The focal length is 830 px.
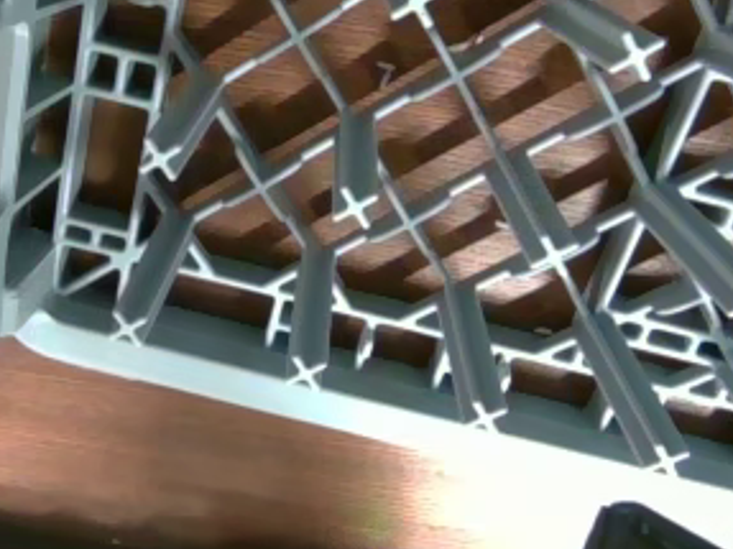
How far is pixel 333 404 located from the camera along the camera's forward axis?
1.052 ft

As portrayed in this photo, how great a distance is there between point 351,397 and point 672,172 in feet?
0.456

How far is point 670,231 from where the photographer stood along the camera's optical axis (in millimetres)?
281

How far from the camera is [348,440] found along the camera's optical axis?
367 millimetres

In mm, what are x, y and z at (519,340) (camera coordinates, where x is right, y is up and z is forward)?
(57, -25, 334)

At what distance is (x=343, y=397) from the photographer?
1.047 feet

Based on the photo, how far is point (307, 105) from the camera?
300 millimetres

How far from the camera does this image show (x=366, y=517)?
385mm

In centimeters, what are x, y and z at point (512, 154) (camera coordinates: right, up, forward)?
(4.8, 4.1, 29.1)

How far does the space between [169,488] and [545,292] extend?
0.620ft

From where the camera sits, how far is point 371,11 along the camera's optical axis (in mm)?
286

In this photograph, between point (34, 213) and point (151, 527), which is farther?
point (151, 527)

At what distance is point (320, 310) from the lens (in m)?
0.269

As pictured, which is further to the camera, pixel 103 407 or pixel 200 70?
pixel 103 407

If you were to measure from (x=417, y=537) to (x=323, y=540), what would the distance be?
4.3 centimetres

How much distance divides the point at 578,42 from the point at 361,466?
21.1 cm

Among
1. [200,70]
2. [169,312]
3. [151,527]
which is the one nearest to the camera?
[200,70]

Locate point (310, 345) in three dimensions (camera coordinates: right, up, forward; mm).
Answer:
(-18, -21, 249)

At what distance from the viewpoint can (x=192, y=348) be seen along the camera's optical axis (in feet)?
1.036

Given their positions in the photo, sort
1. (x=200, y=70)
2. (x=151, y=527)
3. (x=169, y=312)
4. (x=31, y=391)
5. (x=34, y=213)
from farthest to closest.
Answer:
(x=151, y=527)
(x=31, y=391)
(x=169, y=312)
(x=34, y=213)
(x=200, y=70)

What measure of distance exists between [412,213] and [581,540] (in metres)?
0.180

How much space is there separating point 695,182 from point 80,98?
213mm

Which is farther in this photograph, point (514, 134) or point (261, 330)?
point (261, 330)
